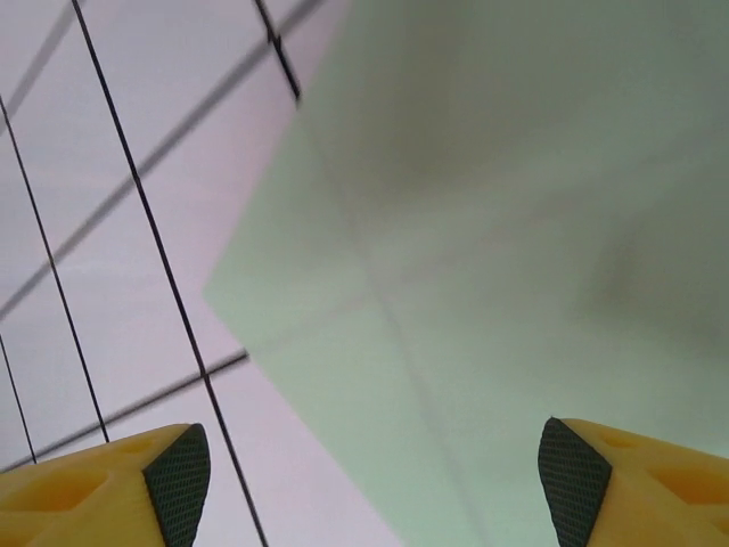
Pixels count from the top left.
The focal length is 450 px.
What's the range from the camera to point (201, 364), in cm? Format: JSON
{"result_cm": 20.1}
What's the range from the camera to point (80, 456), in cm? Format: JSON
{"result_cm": 7.5}
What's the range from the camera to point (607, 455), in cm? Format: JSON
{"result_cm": 7.1}
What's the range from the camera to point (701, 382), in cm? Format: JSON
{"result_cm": 10.6}
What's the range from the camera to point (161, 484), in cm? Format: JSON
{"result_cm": 7.5}
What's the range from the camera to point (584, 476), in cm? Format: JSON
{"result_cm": 7.5}
